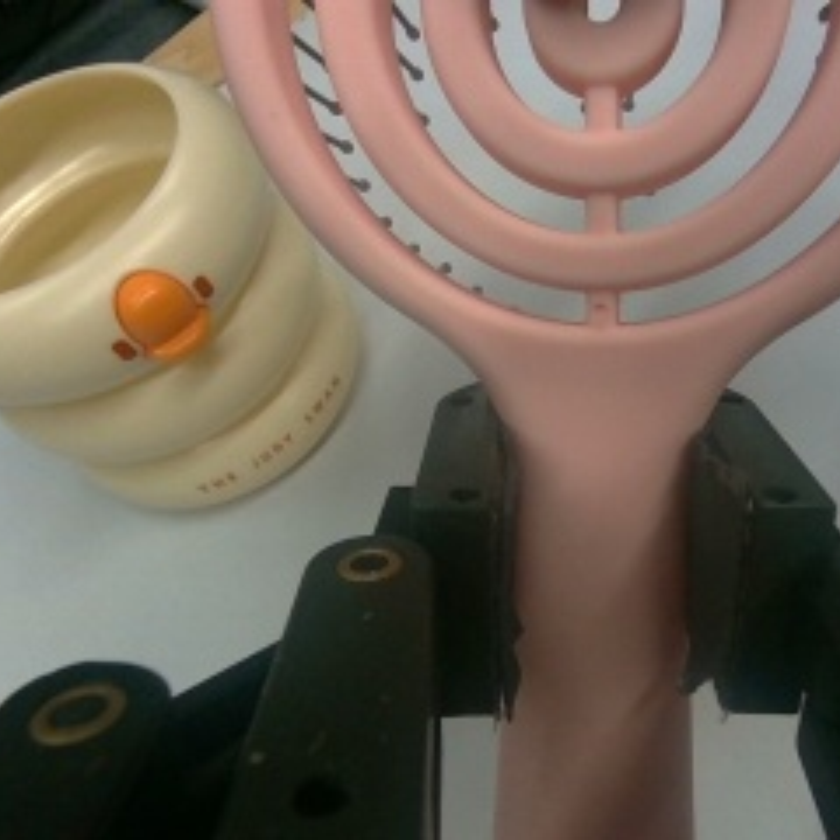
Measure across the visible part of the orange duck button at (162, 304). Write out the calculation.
Physical span ≈ 2.0 cm
Endpoints: (159, 358), (165, 274)
Span in pixels = √((165 − 159)² + (358 − 274)²) = 84 px
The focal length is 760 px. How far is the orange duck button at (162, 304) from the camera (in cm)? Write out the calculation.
Distance from the camera = focal length × physical span / span in pixels = 760 × 2.0 / 84 = 18.1 cm
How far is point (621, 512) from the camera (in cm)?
8.8
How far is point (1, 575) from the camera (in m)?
0.249
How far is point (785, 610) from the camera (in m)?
0.076
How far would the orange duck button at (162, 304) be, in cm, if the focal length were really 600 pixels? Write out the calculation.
Distance from the camera = focal length × physical span / span in pixels = 600 × 2.0 / 84 = 14.3 cm
